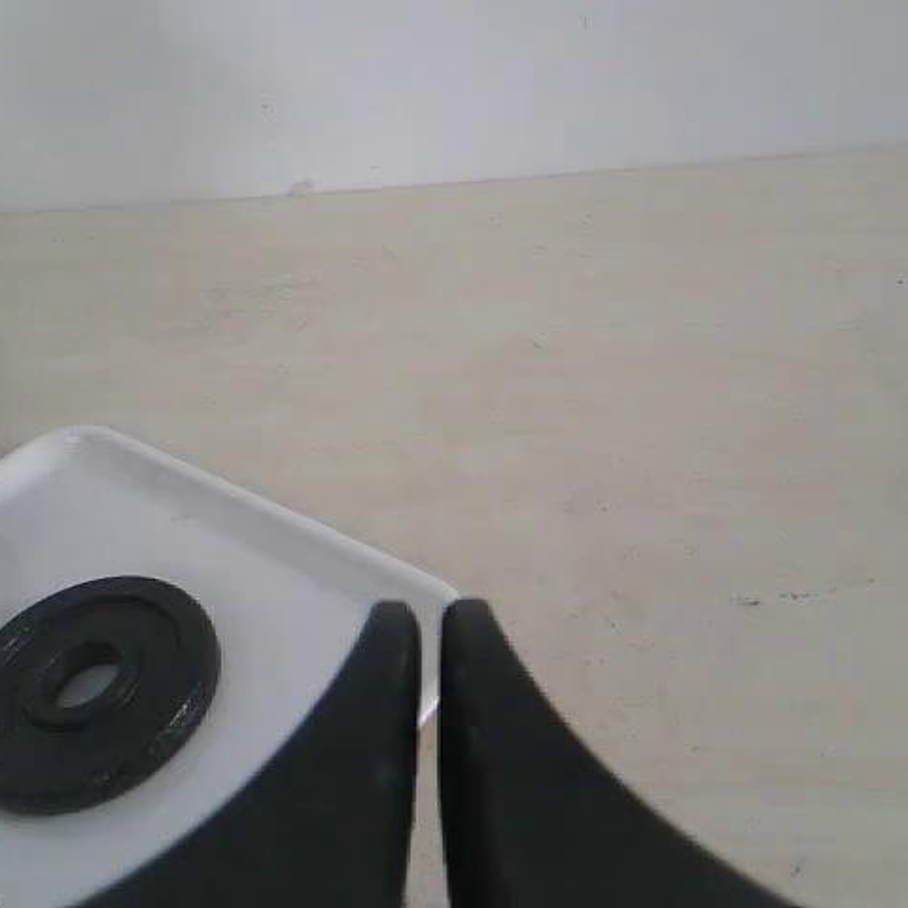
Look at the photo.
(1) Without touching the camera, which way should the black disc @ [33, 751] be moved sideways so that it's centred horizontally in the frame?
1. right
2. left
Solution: 1
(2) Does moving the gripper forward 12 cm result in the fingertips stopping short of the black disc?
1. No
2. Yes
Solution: 2
